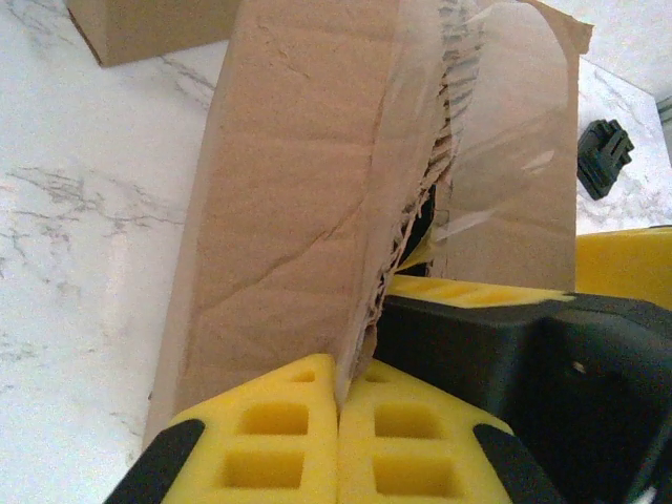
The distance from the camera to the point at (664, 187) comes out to six hundred twenty-six millimetres.
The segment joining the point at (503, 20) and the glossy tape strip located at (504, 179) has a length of sixty-one millimetres.
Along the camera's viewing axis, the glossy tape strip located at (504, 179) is one hundred forty-seven millimetres out.
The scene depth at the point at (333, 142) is one hundred twenty-two millimetres.
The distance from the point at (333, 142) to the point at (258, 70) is thirty millimetres.
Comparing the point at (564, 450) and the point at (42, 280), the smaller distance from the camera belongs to the point at (564, 450).
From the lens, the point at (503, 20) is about one hundred fifty-three millimetres away.
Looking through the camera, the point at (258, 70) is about one hundred twenty millimetres away.
